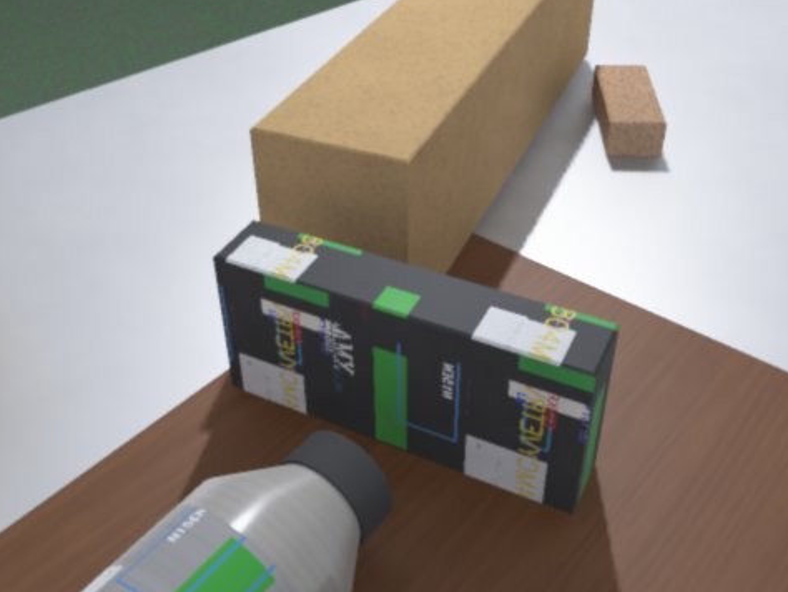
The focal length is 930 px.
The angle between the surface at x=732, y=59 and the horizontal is 0 deg.
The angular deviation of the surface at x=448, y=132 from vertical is 0 deg.
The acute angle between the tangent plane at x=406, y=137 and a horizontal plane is 0 deg.
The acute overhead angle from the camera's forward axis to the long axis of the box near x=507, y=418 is 63 deg.
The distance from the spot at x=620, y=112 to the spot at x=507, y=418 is 9 inches.
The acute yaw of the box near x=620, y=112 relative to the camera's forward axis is 4 deg.
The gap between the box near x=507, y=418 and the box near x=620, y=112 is 7 inches.
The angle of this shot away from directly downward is 51 deg.
